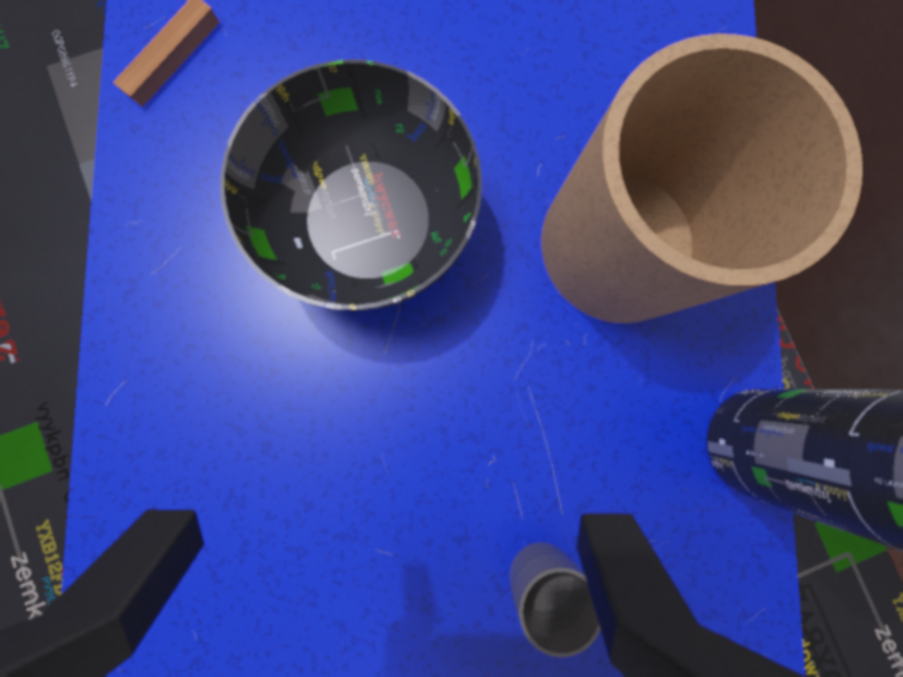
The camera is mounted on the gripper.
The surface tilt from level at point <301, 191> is 45 deg.
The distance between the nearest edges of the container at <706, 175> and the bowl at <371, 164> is 3 centimetres.
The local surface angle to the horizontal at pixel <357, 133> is 51 deg.
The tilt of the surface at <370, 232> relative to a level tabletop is 0 deg.
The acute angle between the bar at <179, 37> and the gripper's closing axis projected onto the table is 53 deg.
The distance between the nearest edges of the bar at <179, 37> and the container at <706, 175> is 20 centimetres.
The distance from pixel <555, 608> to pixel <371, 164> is 23 centimetres.
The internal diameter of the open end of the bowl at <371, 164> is 10 centimetres.
